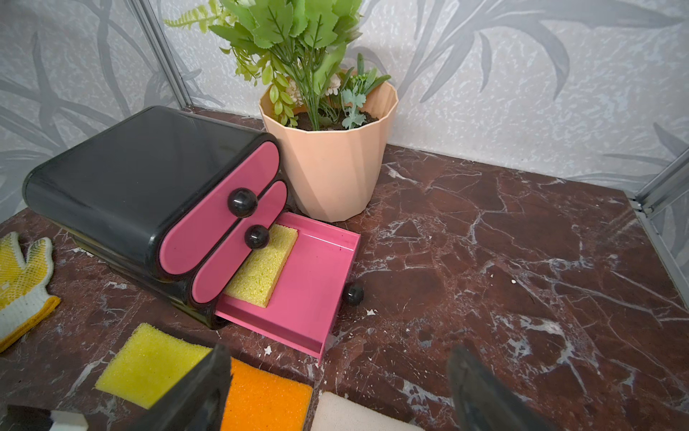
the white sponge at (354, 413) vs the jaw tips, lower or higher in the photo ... lower
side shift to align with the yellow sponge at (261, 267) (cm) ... 11 left
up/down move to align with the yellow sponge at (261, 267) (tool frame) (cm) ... 13 down
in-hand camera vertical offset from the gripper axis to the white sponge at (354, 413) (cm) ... 19 down
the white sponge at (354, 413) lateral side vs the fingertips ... right
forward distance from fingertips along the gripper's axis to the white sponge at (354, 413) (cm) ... 7
